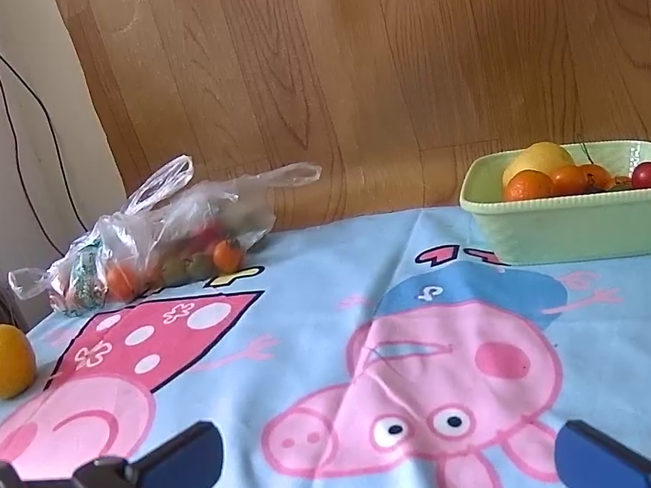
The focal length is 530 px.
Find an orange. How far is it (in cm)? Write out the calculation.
Location: (527, 184)
Opposite edges: (505, 187), (552, 182)
Apparent size = √((552 − 505)² + (187 − 182)²) = 47 px
Physical size ≈ 3.5 cm
Depth = focal length × physical size ÷ apparent size = 530 × 3.5 ÷ 47 = 39.5 cm
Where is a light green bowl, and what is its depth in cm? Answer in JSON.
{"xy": [626, 223], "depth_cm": 34.2}
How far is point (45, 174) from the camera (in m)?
0.66
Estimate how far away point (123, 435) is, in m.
0.30
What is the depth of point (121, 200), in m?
0.68
